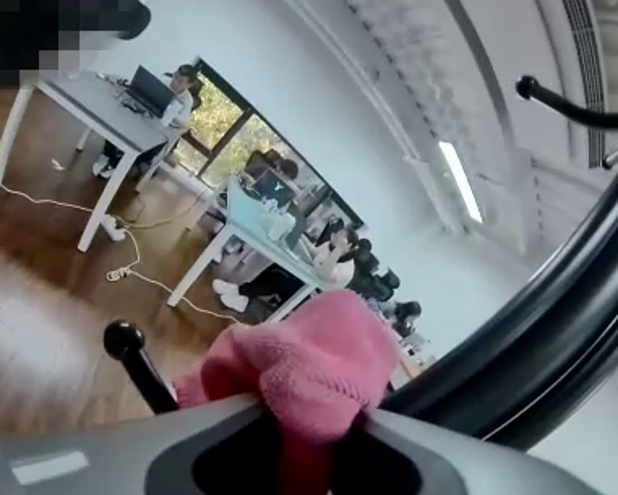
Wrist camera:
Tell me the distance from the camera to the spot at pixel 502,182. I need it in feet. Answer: Looks like 7.2 ft.
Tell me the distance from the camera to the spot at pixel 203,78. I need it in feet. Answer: Looks like 9.0 ft.
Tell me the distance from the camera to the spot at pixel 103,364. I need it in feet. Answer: Looks like 3.0 ft.
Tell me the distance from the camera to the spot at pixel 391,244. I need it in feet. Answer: Looks like 14.9 ft.
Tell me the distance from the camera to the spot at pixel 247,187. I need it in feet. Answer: Looks like 6.7 ft.
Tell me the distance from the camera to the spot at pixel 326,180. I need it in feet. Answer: Looks like 12.1 ft.
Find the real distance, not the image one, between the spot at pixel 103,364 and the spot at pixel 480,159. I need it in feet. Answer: Estimated: 13.3 ft.
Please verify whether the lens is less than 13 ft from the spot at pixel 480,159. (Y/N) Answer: Y
